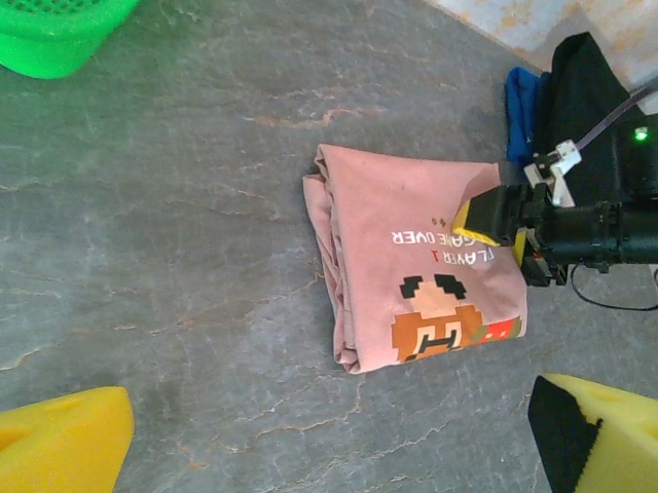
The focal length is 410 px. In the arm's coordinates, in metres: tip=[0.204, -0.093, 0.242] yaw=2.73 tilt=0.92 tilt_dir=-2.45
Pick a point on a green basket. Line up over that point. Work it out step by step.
Green basket: pixel (48, 36)
Where the gripper would land: (164, 393)
Gap right in the picture ≈ -0.099 m
Gap up in the picture ≈ 0.192 m
Picture right, in the arm's axes = (cos(yaw), sin(yaw)) = (cos(2.73), sin(2.73)) = (-0.916, 0.400)
Picture up, in the arm's axes = (-sin(yaw), cos(yaw)) = (-0.400, -0.916)
Move = gap right × picture right + gap up × picture up = -0.099 × (-0.916, 0.400) + 0.192 × (-0.400, -0.916) = (0.014, -0.215) m
Goal = tip + move = (0.204, -0.093) + (0.014, -0.215) = (0.218, -0.308) m
Distance to move = √(0.014² + (-0.215)²) = 0.215 m
Lined up before moving (within 0.02 m)? 0.215 ≥ 0.02, so no
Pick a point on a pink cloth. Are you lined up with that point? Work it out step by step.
Pink cloth: pixel (418, 292)
Where the gripper would land: (164, 393)
Gap right in the picture ≈ 0.210 m
Gap up in the picture ≈ 0.087 m
Picture right, in the arm's axes = (cos(yaw), sin(yaw)) = (cos(2.73), sin(2.73)) = (-0.916, 0.400)
Picture up, in the arm's axes = (-sin(yaw), cos(yaw)) = (-0.400, -0.916)
Move = gap right × picture right + gap up × picture up = 0.210 × (-0.916, 0.400) + 0.087 × (-0.400, -0.916) = (-0.227, 0.004) m
Goal = tip + move = (0.204, -0.093) + (-0.227, 0.004) = (-0.023, -0.089) m
Distance to move = √((-0.227)² + 0.004²) = 0.227 m
Lined up (within 0.02 m)? 0.227 ≥ 0.02, so no
